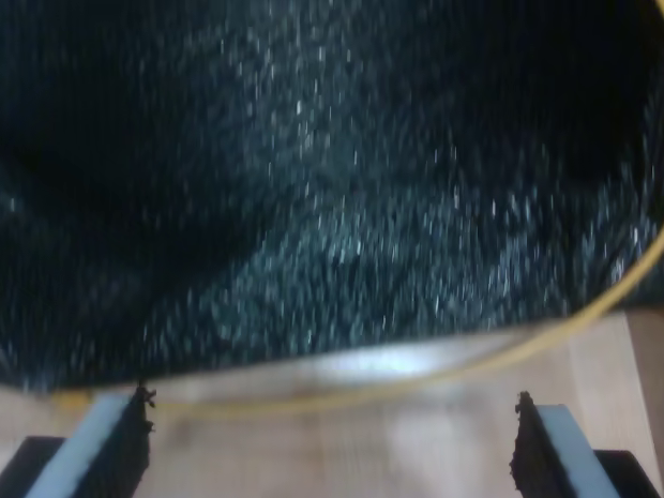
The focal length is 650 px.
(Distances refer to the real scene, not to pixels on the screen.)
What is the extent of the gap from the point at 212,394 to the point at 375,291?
11.2 cm

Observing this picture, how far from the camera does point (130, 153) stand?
396 millimetres

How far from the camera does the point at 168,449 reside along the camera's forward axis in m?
0.38

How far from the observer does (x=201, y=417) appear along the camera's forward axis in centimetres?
37.8

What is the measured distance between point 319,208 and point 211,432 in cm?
14.4

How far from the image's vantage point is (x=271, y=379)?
15.00 inches

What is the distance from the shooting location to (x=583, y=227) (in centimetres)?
37.8

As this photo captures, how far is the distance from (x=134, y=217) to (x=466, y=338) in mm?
208

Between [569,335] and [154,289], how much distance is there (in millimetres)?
243

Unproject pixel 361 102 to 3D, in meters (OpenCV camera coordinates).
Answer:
(0.018, -0.090, 0.399)

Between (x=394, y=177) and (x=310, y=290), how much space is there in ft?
0.28

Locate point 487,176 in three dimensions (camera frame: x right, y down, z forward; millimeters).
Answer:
(93, -43, 387)

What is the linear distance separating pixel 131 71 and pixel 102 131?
42 mm

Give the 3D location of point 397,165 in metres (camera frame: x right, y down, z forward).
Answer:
(0.040, -0.050, 0.391)

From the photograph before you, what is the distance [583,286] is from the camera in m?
0.37

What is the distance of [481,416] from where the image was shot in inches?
14.82

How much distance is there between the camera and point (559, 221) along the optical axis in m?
0.38

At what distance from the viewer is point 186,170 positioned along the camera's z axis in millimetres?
394
